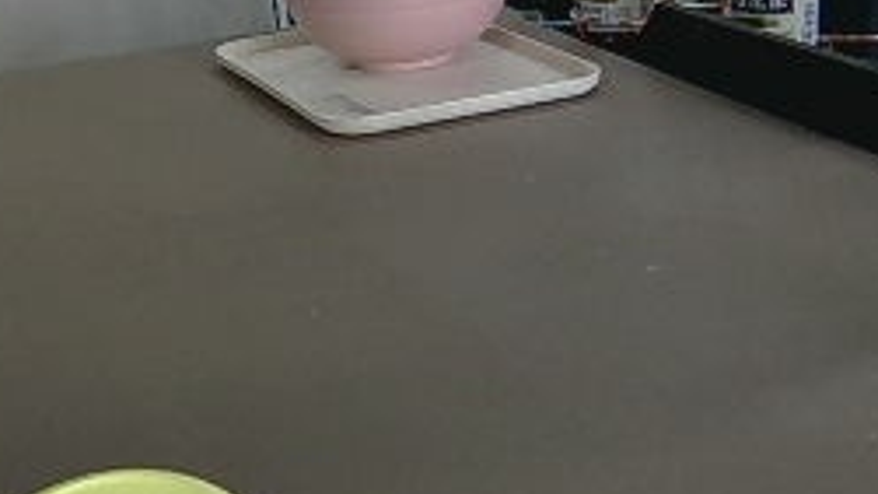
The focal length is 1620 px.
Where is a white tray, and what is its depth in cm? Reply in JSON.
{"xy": [501, 68], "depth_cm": 124.8}
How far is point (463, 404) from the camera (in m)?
0.70
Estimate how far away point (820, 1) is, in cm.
119.6
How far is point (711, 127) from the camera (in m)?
1.06
